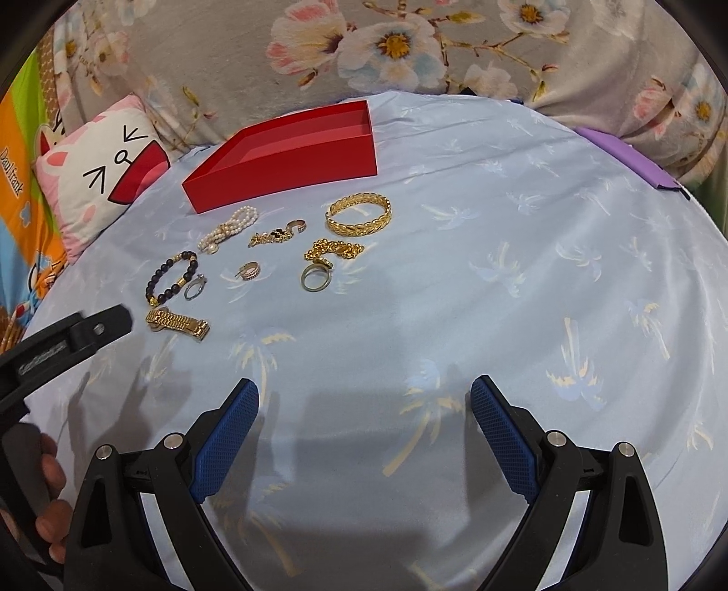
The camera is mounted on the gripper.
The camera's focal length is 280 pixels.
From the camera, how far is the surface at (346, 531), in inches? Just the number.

3.5

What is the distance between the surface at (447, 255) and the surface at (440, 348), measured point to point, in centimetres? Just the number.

7.5

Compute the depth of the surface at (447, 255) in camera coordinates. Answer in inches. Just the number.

7.3

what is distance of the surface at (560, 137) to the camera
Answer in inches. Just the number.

13.8

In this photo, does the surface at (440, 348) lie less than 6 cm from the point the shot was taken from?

No.

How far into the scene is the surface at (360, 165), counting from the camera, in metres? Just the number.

0.277

